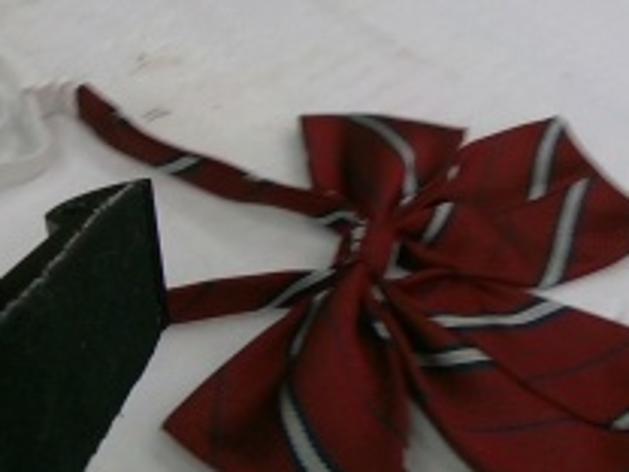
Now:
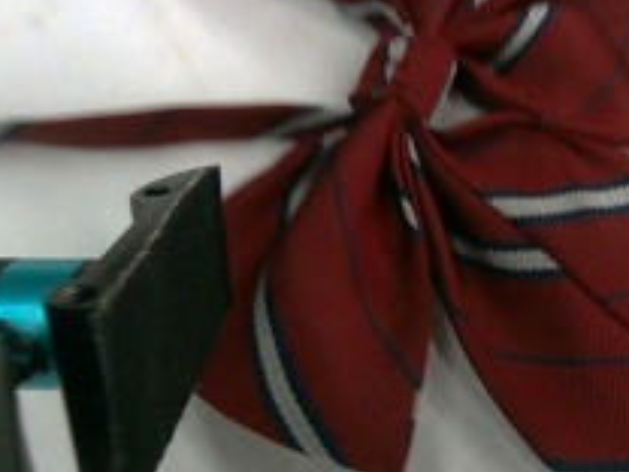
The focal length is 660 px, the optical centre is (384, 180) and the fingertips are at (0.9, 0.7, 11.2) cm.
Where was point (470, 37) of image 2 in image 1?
[405, 223]
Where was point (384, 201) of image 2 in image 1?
[362, 329]
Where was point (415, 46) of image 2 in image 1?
[371, 229]
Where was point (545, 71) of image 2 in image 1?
[457, 242]
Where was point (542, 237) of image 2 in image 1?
[475, 339]
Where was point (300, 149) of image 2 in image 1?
[295, 311]
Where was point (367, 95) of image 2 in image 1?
[342, 262]
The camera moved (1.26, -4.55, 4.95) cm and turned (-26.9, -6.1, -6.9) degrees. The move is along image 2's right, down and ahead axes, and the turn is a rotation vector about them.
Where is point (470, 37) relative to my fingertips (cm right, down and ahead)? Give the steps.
In image 1: (405, 223)
Lens distortion: small
Without the rotation = (405, 223) rotated by (26.9, 6.1, 6.9) degrees = (496, -96)
Parallax in y = -96 - 37 = -133 px
Pixels from centre = -96 - 180 = -276 px
Depth = (focal length * move down - pixels from centre * move ahead) / parallax = (660 * (-4.55) - (-276) * 4.95) / (-133) = (-3003 - (-1366.2)) / (-133) = -1636.8 / (-133) = 12.3 cm
Right of the camera = (x - centre x) * depth / focal length = (470 - 384) * 12.3 / 660 = 1.6 cm
Down from the camera = (y - centre y) * depth / focal length = (37 - 180) * 12.3 / 660 = -2.7 cm
From the fingertips = (right, down, depth) - fingertips = (1.6, -2.7, 12.3) - (0.9, 0.7, 11.2) = (0.7, -3.4, 1.1) cm
Between the fingers? no
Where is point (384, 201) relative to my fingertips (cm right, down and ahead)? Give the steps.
In image 1: (362, 329)
Lens distortion: small
Without the rotation = (362, 329) rotated by (26.9, 6.1, 6.9) degrees = (435, 14)
Parallax in y = 14 - 201 = -187 px
Pixels from centre = 14 - 180 = -166 px
Depth = (focal length * move down - pixels from centre * move ahead) / parallax = (660 * (-4.55) - (-166) * 4.95) / (-187) = (-3003 - (-821.7)) / (-187) = -2181.3 / (-187) = 11.7 cm
Right of the camera = (x - centre x) * depth / focal length = (384 - 384) * 11.7 / 660 = 0.0 cm
Down from the camera = (y - centre y) * depth / focal length = (201 - 180) * 11.7 / 660 = 0.4 cm
From the fingertips = (right, down, depth) - fingertips = (0.0, 0.4, 11.7) - (0.9, 0.7, 11.2) = (-0.9, -0.3, 0.5) cm
Between the fingers? maybe
